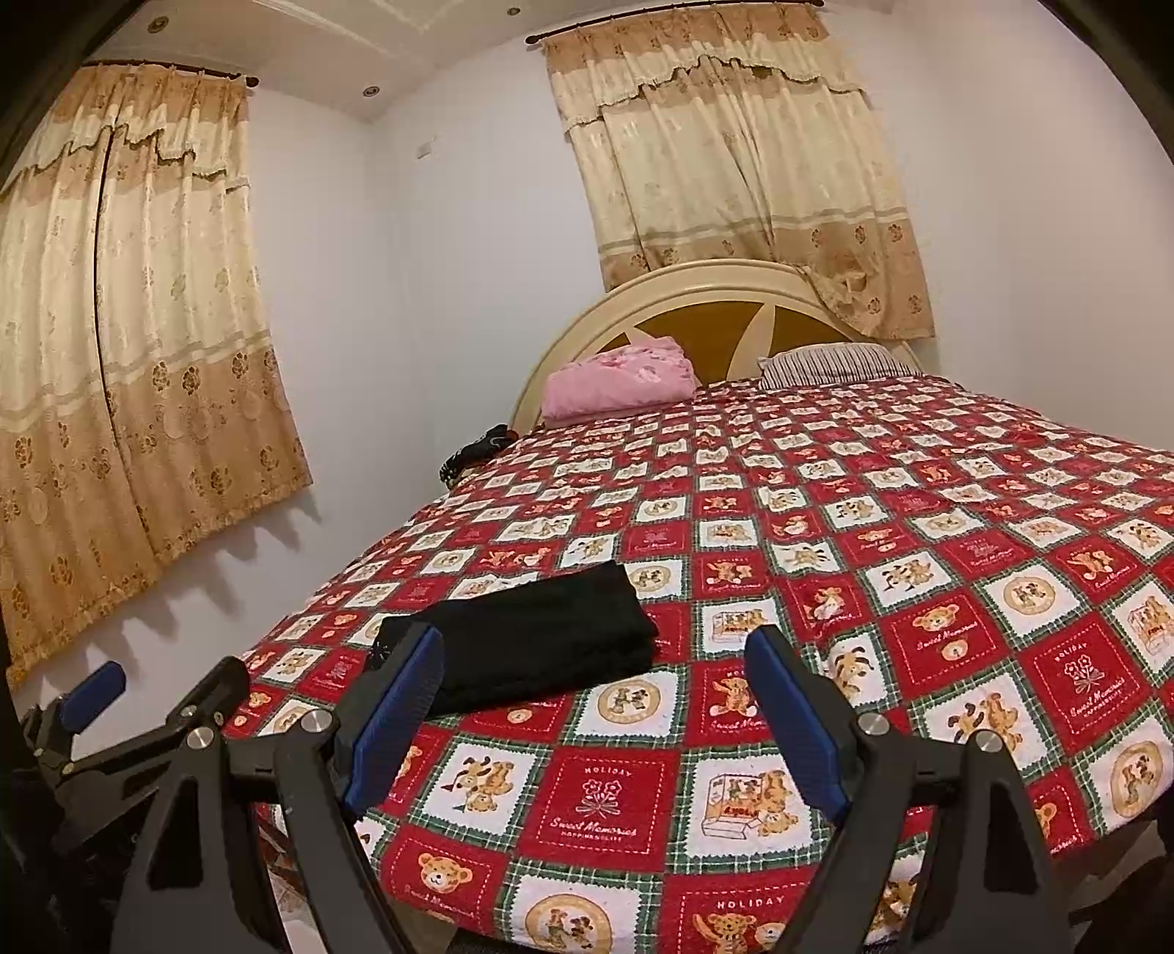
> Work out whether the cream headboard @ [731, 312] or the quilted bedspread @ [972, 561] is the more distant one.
the cream headboard
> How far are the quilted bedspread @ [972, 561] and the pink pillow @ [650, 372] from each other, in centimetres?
137.8 cm
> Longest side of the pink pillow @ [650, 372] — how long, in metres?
0.562 m
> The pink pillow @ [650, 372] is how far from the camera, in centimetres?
157.3 cm
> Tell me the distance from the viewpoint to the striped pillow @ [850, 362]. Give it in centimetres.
140.2 cm
